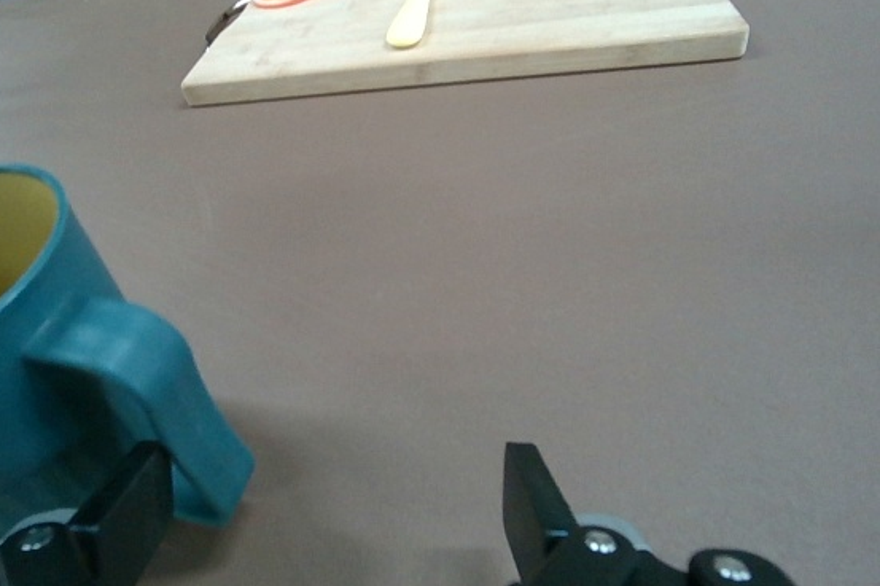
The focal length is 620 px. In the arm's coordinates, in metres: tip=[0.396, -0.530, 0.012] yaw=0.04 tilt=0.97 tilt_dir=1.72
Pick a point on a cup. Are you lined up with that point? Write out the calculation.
Cup: at (15, 376)
Where the gripper would land if lowered straight down: (352, 519)
Error right in the picture ≈ -0.055 m
Error up in the picture ≈ -0.004 m
Picture right, in the arm's axes = (cos(yaw), sin(yaw)) = (cos(0.04), sin(0.04)) = (0.999, 0.040)
Picture up, in the arm's axes = (-sin(yaw), cos(yaw)) = (-0.040, 0.999)
Move = error right × picture right + error up × picture up = -0.055 × (0.999, 0.040) + (-0.004) × (-0.040, 0.999) = (-0.055, -0.006) m
New position = tip + move = (0.396, -0.530) + (-0.055, -0.006) = (0.341, -0.536) m
Length of the move = √((-0.055)² + (-0.006)²) = 0.055 m
Lined up (within 0.02 m)? 0.055 ≥ 0.02, so no
